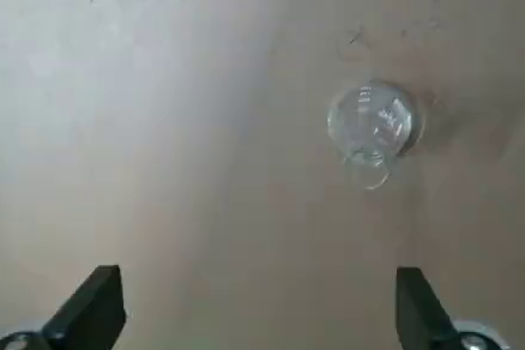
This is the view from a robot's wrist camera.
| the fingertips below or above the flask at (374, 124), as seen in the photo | Below. |
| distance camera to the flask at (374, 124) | 48.7cm. |
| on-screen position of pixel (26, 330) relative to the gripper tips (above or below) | Below. |
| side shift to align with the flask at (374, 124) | Right 9.8cm. |
